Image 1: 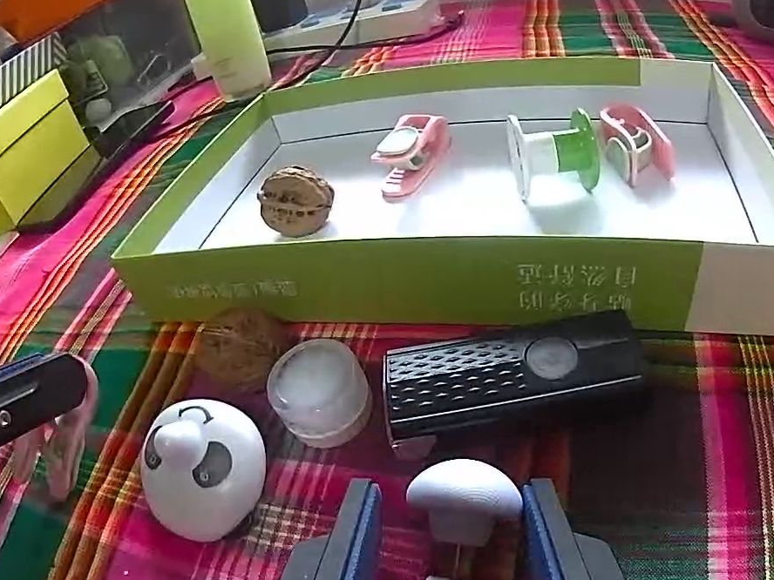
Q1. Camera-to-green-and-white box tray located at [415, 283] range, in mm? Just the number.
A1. 158

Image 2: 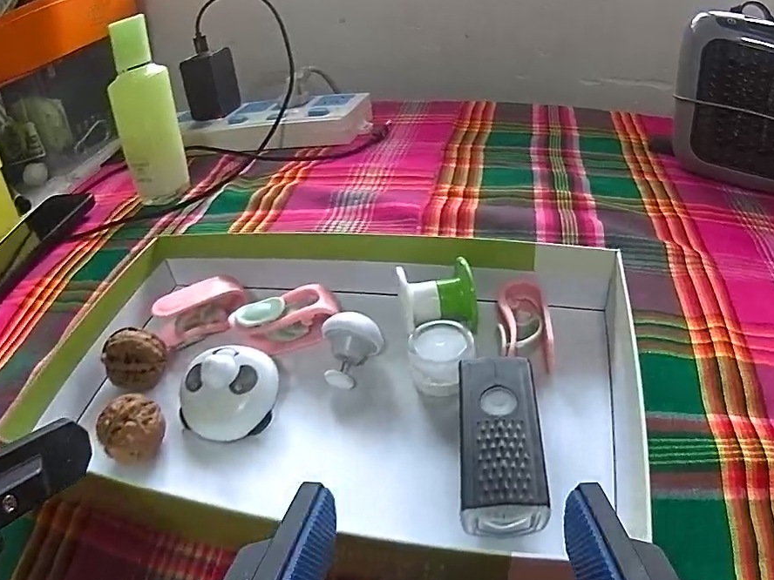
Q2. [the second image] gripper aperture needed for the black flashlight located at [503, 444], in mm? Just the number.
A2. 27

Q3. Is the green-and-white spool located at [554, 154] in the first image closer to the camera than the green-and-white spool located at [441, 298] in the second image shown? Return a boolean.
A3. true

